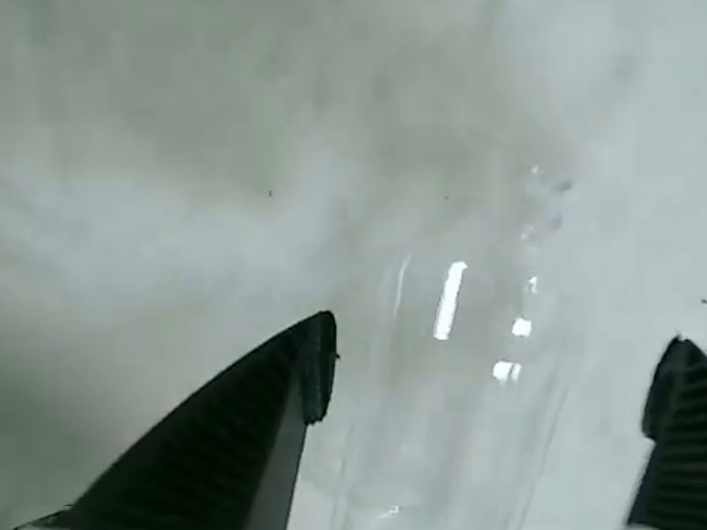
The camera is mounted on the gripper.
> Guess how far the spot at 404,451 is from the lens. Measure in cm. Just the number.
17.5
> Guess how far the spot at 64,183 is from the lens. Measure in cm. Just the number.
15.2
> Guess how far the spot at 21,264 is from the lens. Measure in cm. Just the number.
15.9
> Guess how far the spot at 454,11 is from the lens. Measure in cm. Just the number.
13.5
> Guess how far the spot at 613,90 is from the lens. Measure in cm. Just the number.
13.9
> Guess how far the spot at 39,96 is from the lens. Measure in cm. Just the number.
14.5
